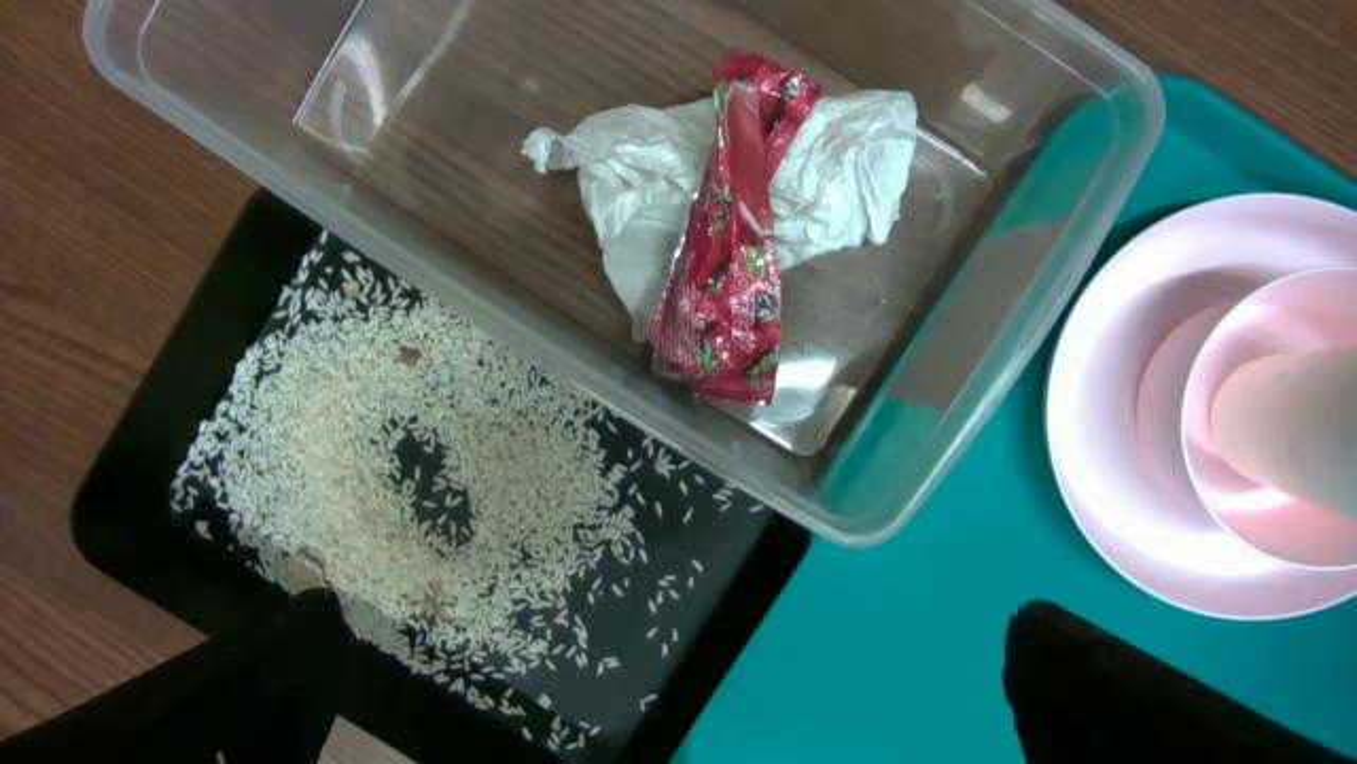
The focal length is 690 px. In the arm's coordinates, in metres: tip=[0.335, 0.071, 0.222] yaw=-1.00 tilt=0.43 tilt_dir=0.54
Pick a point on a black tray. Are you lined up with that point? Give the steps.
Black tray: pixel (138, 544)
Spot straight below the gripper: (672, 445)
Gap right in the picture ≈ -0.240 m
Gap up in the picture ≈ -0.047 m
Picture right, in the arm's axes = (cos(yaw), sin(yaw)) = (cos(-1.00), sin(-1.00)) = (0.540, -0.841)
Picture up, in the arm's axes = (-sin(yaw), cos(yaw)) = (0.841, 0.540)
Move = gap right × picture right + gap up × picture up = -0.240 × (0.540, -0.841) + (-0.047) × (0.841, 0.540) = (-0.169, 0.176) m
Target = tip + move = (0.335, 0.071) + (-0.169, 0.176) = (0.166, 0.247) m
Length of the move = √((-0.169)² + 0.176²) = 0.244 m
Lined up (within 0.02 m)? 0.244 ≥ 0.02, so no
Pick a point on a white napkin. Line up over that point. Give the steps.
White napkin: pixel (639, 149)
Spot straight below the gripper: (672, 445)
Gap right in the picture ≈ -0.014 m
Gap up in the picture ≈ 0.118 m
Picture right, in the arm's axes = (cos(yaw), sin(yaw)) = (cos(-1.00), sin(-1.00)) = (0.540, -0.841)
Picture up, in the arm's axes = (-sin(yaw), cos(yaw)) = (0.841, 0.540)
Move = gap right × picture right + gap up × picture up = -0.014 × (0.540, -0.841) + 0.118 × (0.841, 0.540) = (0.092, 0.075) m
Target = tip + move = (0.335, 0.071) + (0.092, 0.075) = (0.427, 0.146) m
Length of the move = √(0.092² + 0.075²) = 0.119 m
Lined up already (within 0.02 m)? 0.119 ≥ 0.02, so no
